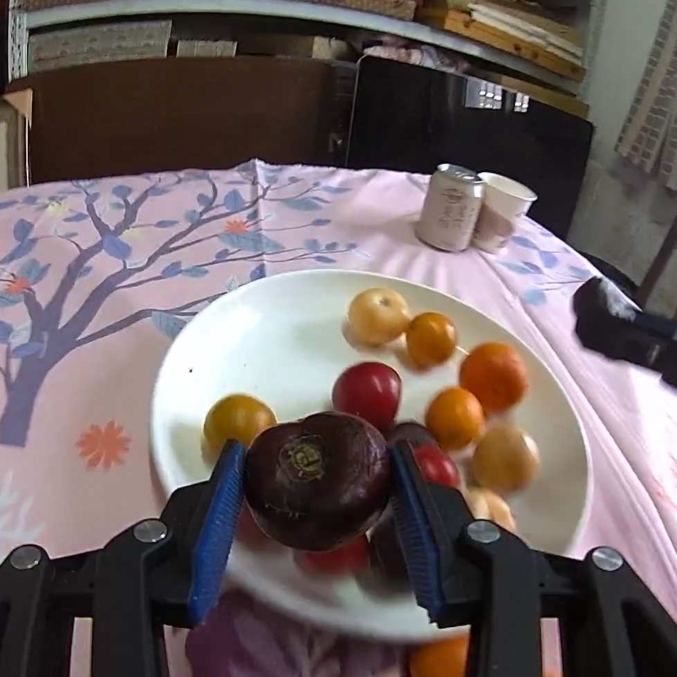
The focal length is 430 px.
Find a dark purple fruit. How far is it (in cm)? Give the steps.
Location: (319, 473)
Opposite edges: (245, 484), (388, 479)
Size in the image = √((388 - 245)² + (484 - 479)²) = 143 px
Real size ≈ 3.9 cm
Depth = focal length · real size / size in the image = 430 · 3.9 / 143 = 11.7 cm
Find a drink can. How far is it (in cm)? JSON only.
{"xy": [453, 195], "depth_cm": 42.7}
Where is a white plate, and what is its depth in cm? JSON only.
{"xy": [273, 342], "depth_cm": 28.7}
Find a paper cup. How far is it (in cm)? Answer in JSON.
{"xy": [507, 198], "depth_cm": 43.3}
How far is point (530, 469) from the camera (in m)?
0.20
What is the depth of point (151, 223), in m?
0.42
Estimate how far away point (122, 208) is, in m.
0.44
